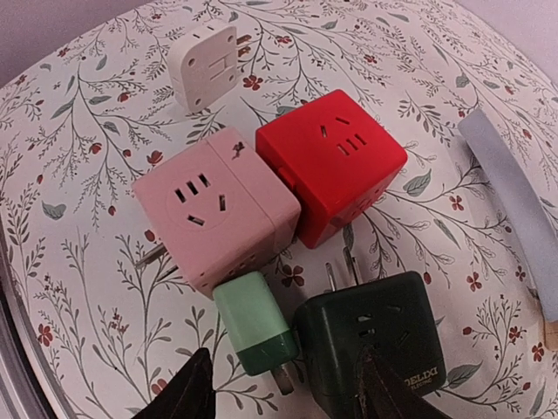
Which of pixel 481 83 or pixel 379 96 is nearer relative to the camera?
pixel 379 96

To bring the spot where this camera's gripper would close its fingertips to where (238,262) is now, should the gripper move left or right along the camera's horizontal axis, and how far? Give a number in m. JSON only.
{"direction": "left", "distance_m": 0.020}

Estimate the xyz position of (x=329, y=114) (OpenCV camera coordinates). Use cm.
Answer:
(2.6, -4.9, 15.1)

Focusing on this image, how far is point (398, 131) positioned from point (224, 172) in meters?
0.163

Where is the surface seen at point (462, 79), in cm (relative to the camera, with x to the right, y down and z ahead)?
(20.8, -14.6, 27.4)

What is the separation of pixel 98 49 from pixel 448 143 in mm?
374

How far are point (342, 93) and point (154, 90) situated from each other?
6.54 inches

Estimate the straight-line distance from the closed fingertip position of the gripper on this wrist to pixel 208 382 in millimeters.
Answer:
27

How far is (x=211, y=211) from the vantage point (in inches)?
4.89

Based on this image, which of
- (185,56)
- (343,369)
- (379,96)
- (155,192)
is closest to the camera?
(343,369)

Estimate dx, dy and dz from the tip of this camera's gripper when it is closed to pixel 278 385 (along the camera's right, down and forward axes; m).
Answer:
(-0.002, 0.041, 0.046)

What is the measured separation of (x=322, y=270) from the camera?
0.177 m

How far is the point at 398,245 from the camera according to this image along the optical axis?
0.613 ft

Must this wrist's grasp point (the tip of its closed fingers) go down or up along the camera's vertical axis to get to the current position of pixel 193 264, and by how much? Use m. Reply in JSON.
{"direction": "up", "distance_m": 0.030}

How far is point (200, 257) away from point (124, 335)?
9.1 cm

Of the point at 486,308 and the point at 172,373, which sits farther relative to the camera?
the point at 486,308

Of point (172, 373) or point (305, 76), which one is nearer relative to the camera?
point (172, 373)

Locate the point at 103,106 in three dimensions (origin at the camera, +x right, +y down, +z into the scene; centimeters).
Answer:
(-15.7, -8.9, 22.1)

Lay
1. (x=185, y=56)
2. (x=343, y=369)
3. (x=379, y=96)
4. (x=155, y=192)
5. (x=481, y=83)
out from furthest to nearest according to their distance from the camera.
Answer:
(x=481, y=83), (x=379, y=96), (x=185, y=56), (x=155, y=192), (x=343, y=369)

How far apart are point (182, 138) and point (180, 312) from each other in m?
0.125

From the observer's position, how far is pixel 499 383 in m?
0.147

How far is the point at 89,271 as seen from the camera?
0.539 feet

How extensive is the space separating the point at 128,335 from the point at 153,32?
0.300 m

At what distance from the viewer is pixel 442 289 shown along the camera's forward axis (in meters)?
0.175

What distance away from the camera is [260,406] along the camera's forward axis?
5.56 inches

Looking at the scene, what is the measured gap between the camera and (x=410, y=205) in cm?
20.0

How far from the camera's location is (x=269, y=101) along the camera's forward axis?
0.231 meters
